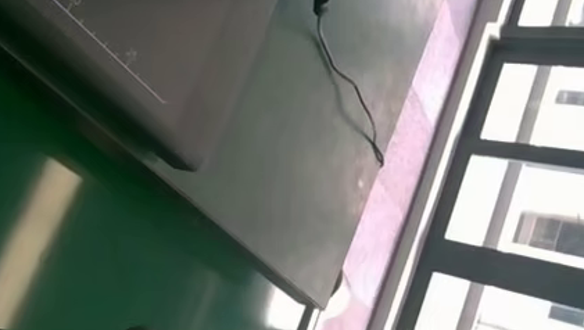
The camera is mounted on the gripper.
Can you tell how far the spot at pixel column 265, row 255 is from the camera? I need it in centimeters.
57.4 centimeters
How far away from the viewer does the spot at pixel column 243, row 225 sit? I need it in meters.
0.536 meters
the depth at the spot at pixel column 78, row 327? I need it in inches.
16.8 inches
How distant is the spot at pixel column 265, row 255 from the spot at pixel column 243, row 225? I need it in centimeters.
5.3 centimeters
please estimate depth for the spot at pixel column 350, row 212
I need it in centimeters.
71.8 centimeters
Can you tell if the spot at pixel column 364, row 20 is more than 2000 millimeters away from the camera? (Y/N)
N
